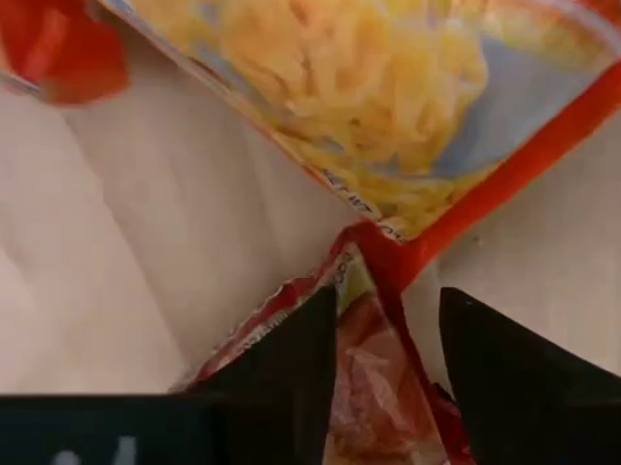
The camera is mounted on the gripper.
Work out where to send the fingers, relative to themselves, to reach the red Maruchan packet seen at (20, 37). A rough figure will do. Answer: left: 64 millimetres, up: 61 millimetres, back: 22 millimetres
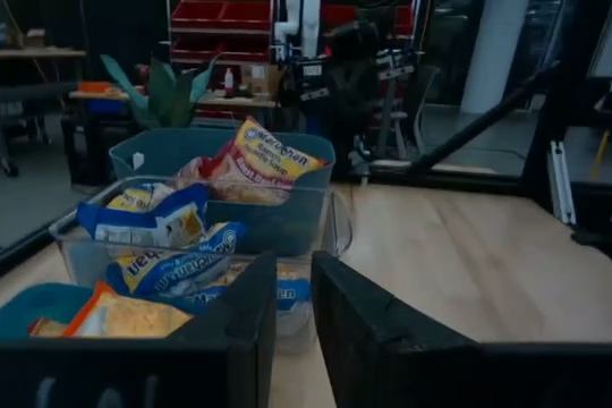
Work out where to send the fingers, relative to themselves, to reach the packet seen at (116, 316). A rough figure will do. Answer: left: 107 millimetres, down: 91 millimetres, forward: 100 millimetres
